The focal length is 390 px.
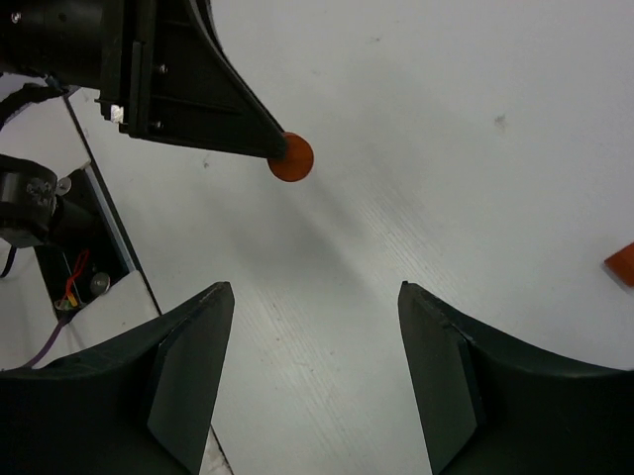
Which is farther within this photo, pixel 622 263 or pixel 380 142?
pixel 380 142

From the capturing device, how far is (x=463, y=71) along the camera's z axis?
17.65 inches

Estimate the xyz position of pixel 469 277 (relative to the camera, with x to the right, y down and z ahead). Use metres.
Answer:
(0.151, 0.041, 0.378)

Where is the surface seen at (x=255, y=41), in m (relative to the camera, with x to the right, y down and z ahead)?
(-0.083, -0.277, 0.551)

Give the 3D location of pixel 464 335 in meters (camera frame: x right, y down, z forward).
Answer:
(0.035, 0.023, 0.090)

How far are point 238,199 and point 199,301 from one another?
369mm

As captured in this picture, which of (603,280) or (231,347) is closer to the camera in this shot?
(603,280)

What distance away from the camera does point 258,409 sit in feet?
1.29

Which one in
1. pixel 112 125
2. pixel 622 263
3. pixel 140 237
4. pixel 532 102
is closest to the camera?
pixel 622 263

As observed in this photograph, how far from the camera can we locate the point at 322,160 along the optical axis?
18.18 inches

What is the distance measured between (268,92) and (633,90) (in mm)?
405

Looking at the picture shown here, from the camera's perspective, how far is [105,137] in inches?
22.74

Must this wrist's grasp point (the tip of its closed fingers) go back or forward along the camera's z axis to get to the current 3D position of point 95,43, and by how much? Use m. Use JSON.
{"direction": "forward", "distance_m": 0.062}

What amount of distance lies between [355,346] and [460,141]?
24.7 cm

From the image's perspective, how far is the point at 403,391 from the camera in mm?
363

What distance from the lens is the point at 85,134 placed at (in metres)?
0.59

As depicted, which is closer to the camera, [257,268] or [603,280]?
[603,280]

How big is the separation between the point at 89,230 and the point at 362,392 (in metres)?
0.40

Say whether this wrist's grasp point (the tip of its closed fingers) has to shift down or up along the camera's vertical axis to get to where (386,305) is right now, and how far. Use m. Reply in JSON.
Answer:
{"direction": "down", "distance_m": 0.049}

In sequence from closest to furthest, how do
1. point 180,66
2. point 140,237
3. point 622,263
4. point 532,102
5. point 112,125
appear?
point 180,66 < point 622,263 < point 532,102 < point 140,237 < point 112,125

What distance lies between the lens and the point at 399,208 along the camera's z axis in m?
0.42

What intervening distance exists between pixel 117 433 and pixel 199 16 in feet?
0.69

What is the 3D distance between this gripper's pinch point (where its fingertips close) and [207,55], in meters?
0.15

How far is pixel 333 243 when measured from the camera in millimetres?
427

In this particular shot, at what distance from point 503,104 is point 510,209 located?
12.3cm

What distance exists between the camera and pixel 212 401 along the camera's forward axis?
0.12 m

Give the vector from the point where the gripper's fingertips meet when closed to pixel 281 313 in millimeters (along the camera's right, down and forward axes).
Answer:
(-34, 62, 270)
